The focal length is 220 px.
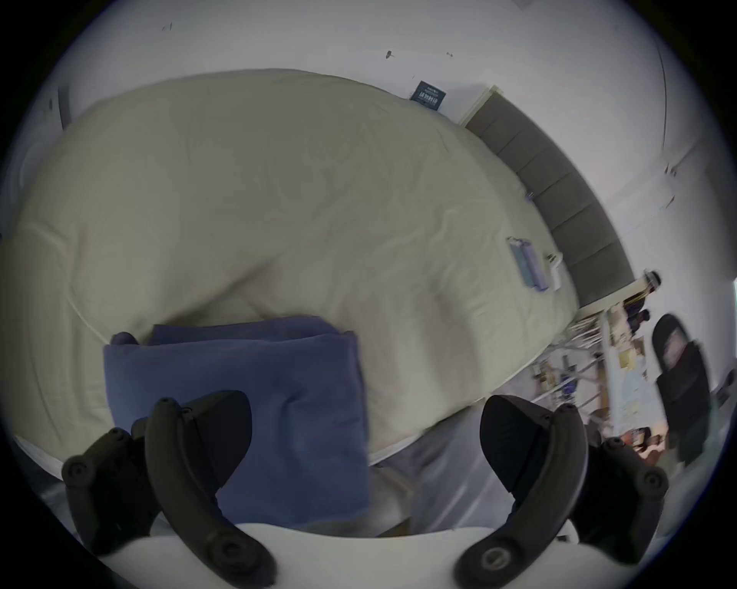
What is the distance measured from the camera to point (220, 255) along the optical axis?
188mm

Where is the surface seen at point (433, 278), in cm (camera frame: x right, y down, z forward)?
(9.5, -2.5, 30.8)

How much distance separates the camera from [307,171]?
27.9cm

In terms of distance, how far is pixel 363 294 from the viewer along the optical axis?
9.67 inches

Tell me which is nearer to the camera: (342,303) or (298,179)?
(342,303)

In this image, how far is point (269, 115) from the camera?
30.3 cm

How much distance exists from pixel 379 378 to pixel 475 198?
0.50 metres

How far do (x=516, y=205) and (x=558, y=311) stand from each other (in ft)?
1.29

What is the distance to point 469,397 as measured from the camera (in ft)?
0.90

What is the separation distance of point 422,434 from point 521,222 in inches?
27.26

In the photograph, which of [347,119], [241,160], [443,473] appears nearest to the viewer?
[443,473]

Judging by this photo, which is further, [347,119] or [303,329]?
[347,119]

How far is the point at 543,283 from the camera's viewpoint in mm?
511

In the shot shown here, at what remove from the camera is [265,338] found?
0.582 feet

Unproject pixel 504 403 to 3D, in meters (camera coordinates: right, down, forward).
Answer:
(0.055, 0.044, 0.070)

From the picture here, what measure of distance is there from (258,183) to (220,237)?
9.6 centimetres

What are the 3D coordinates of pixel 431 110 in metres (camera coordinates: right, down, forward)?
(0.314, -0.930, 0.804)

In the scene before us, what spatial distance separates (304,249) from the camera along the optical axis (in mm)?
233

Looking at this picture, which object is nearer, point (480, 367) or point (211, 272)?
point (211, 272)

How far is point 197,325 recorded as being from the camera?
158 mm

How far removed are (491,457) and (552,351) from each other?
61.68 inches

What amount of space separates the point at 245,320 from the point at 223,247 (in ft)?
0.28

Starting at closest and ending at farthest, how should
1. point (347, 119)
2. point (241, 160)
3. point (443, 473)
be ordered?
point (443, 473)
point (241, 160)
point (347, 119)
